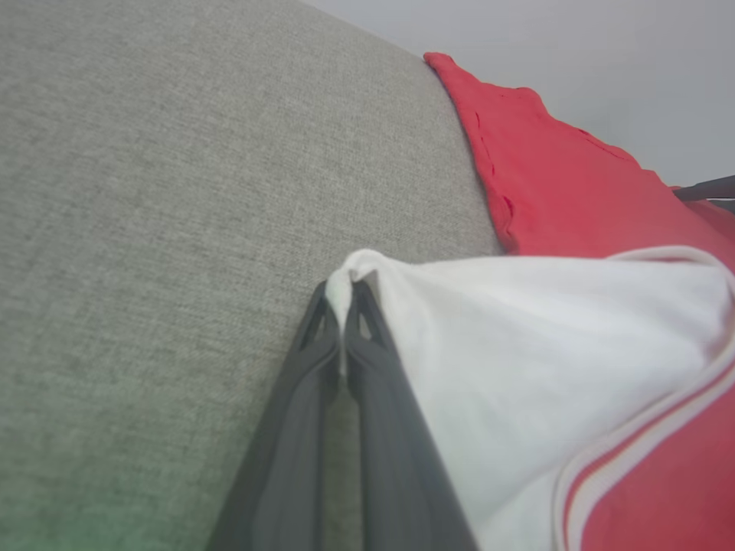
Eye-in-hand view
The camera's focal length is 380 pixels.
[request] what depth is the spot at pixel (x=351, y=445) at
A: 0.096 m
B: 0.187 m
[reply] A
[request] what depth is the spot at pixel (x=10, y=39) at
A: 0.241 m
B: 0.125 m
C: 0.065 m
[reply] B
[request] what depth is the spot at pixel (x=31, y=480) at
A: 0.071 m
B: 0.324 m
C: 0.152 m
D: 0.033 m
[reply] A
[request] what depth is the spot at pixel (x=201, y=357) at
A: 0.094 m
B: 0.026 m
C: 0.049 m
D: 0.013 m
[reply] A
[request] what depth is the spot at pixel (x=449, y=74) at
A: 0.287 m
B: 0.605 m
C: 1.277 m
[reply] A
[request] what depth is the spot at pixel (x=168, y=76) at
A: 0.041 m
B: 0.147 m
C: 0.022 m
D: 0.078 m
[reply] B
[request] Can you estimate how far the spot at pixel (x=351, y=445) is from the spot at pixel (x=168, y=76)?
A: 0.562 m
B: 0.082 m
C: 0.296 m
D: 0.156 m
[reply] D
